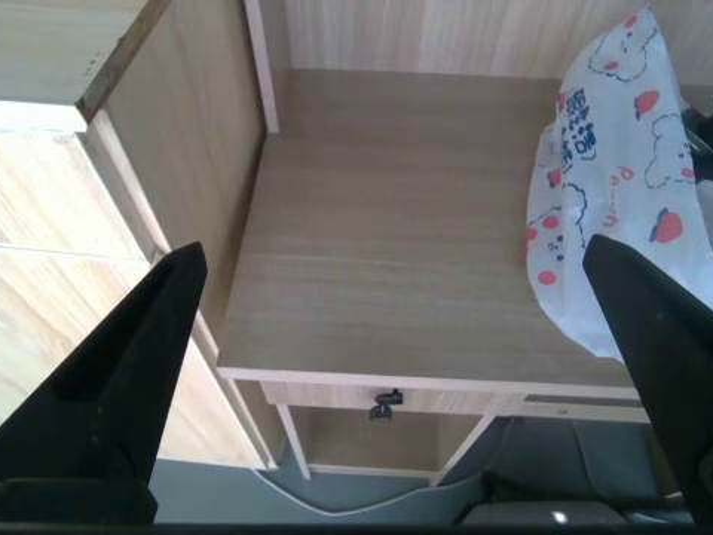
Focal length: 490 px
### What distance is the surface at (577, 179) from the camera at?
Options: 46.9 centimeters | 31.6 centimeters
46.9 centimeters

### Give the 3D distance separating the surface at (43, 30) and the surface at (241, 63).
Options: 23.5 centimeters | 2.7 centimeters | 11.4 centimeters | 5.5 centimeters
23.5 centimeters

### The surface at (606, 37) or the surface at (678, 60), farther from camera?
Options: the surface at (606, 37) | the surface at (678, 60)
the surface at (678, 60)

